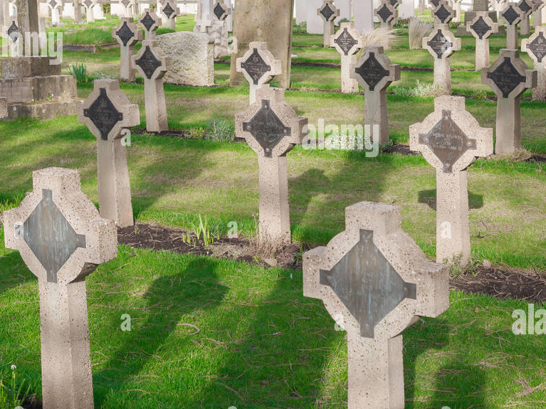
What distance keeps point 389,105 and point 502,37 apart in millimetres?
14123

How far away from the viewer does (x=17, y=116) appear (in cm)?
1490

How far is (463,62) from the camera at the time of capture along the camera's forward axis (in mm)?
21850

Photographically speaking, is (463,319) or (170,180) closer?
(463,319)

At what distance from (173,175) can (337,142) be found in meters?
2.33

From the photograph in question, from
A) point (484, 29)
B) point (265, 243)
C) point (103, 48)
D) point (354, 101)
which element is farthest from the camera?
point (103, 48)

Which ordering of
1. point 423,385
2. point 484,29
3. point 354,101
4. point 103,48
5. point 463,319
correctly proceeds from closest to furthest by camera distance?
point 423,385
point 463,319
point 354,101
point 484,29
point 103,48

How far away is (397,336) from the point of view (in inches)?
170

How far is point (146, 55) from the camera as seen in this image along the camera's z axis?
13695 mm

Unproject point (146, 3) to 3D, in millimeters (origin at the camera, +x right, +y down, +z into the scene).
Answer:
(-4626, -7346, 35395)

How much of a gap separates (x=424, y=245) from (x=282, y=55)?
31.6ft

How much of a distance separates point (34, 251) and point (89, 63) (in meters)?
17.7

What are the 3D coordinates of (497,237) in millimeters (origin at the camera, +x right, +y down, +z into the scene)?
(2007, 302, 8529)

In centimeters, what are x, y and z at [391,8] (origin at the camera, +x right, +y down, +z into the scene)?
(326, -538, 2617)

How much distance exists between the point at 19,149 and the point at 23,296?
608 centimetres

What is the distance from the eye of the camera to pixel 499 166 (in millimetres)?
11222

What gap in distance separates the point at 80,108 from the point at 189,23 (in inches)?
928

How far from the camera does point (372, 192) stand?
10.4m

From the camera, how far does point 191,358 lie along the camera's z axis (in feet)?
20.2

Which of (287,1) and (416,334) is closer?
(416,334)

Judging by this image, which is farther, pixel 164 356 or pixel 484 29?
pixel 484 29

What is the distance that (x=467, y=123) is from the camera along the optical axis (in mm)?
7584

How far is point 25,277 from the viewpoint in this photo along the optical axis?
7905mm
